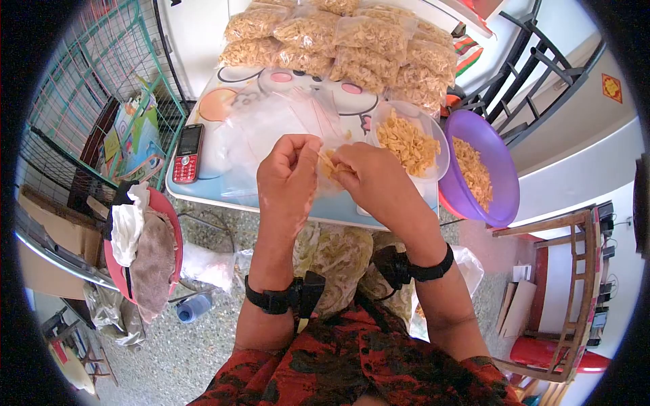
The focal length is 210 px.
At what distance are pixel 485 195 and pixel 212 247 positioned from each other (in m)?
1.065

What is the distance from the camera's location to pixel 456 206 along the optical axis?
1.645 feet

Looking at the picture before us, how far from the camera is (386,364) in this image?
0.201m

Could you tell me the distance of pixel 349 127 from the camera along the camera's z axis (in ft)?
1.391

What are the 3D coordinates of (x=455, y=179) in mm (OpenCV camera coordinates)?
(293, -56, 438)

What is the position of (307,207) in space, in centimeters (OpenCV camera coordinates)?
(-2.7, 0.5, 22.1)

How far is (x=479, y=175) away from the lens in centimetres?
54.1

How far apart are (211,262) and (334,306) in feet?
1.808

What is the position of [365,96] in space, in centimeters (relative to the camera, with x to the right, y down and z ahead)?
(7.8, -26.1, 45.7)

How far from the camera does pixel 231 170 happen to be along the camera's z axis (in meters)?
0.344

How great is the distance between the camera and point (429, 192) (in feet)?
1.344

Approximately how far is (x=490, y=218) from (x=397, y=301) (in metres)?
0.313

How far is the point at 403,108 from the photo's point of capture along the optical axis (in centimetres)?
47.1

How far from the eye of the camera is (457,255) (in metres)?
0.569

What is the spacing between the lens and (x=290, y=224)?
0.697 feet
